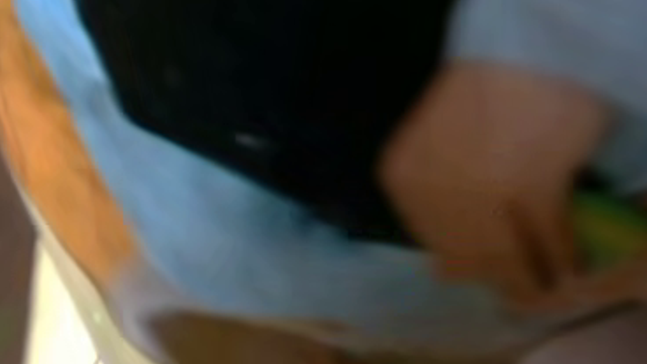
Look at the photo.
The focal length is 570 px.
### I'd like to know the distance between the surface at 630,342 and the surface at 642,340. Report lengths in centimeters.
around 0.2cm

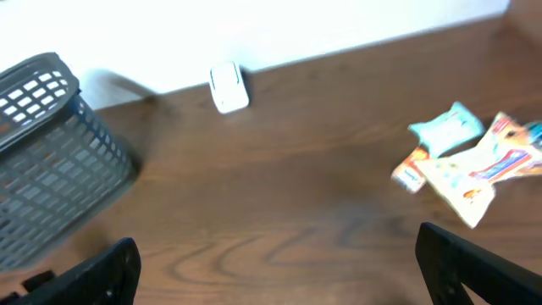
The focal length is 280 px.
### I'd like to know the distance between the surface at 335,47 and the surface at 58,149. Report lengths in centimeters.
around 72.7cm

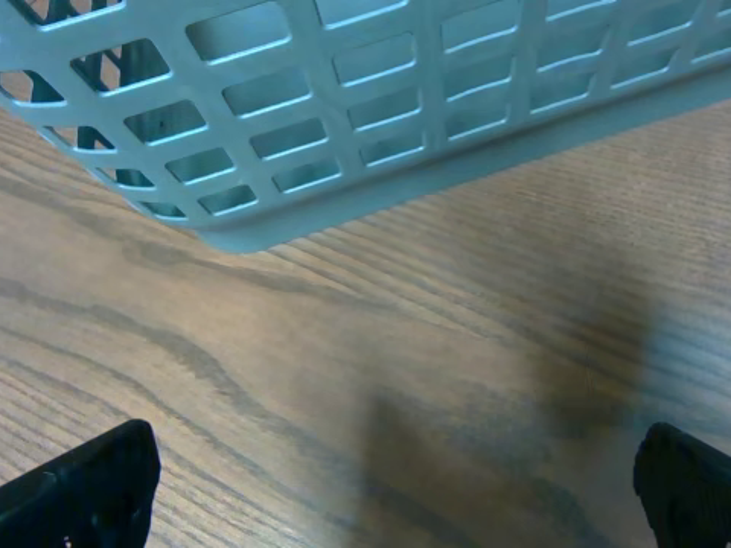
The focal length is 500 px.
### I'd like to know the distance between the surface at 259,165 and the surface at 175,54. Report lengths in centimeters.
around 5.2cm

